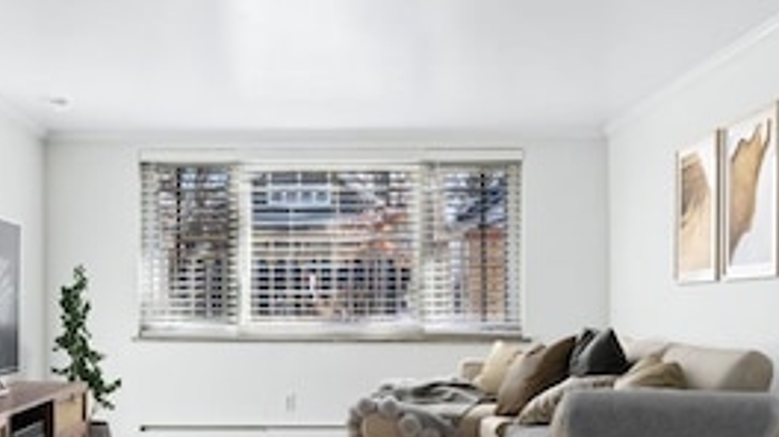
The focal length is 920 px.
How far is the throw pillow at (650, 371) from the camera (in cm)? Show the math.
Endpoints: (614, 382), (686, 382)
True span ≈ 31.0 cm
Apparent span = 686 - 614 = 72 px
Depth = focal length · true span / apparent span = 920 · 31.0 / 72 = 396.1 cm
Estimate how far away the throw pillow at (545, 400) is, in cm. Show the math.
Endpoints: (519, 422), (575, 379)
True span ≈ 34.2 cm
Apparent span = √((575 - 519)² + (422 - 379)²) = 71 px
Depth = focal length · true span / apparent span = 920 · 34.2 / 71 = 443.2 cm
